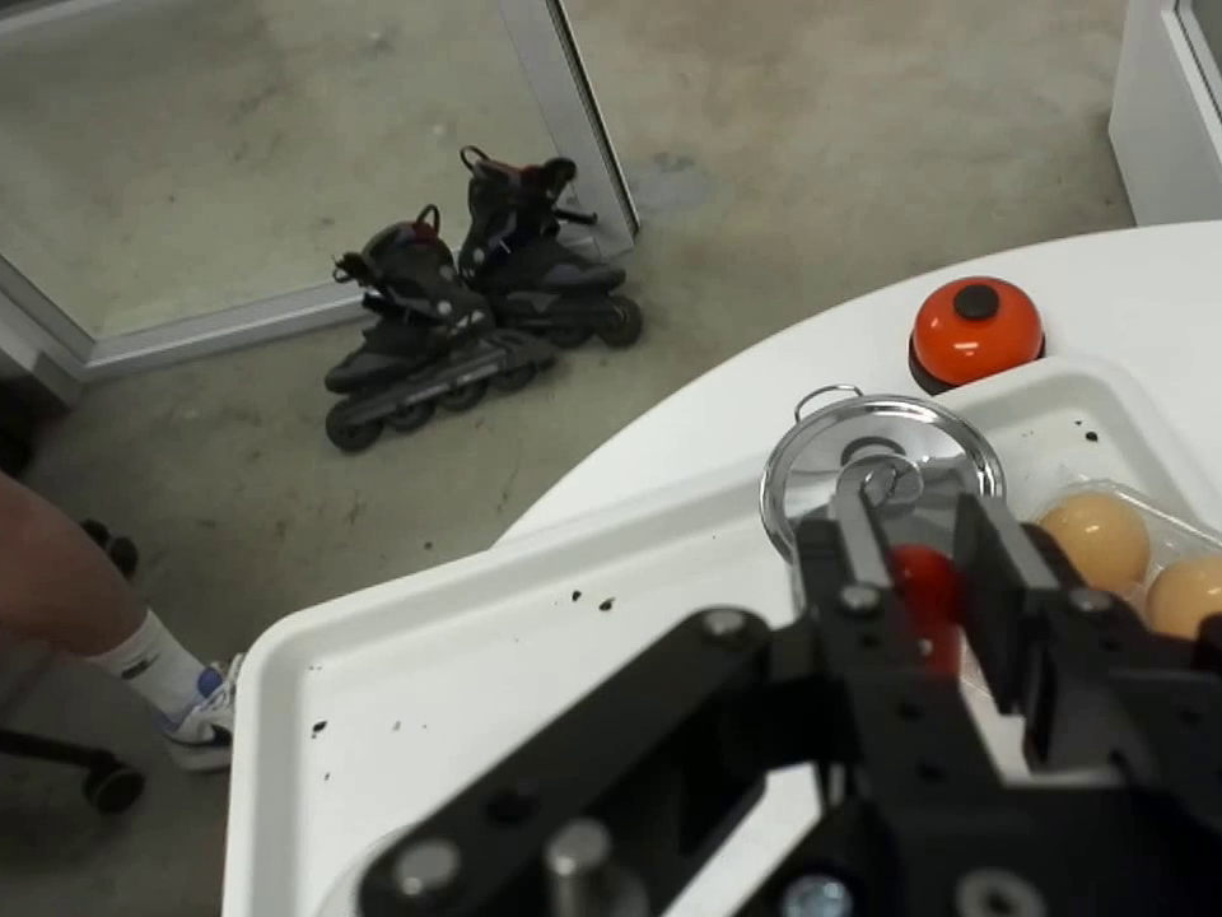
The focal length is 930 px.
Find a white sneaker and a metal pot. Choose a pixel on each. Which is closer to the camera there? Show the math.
White sneaker: at (201, 736), depth ≈ 128.5 cm
Metal pot: at (891, 443), depth ≈ 39.3 cm
Compare the depths: 39.3 < 128.5
Answer: metal pot
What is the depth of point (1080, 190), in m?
1.542
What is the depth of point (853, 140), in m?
1.705
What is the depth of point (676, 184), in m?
1.723
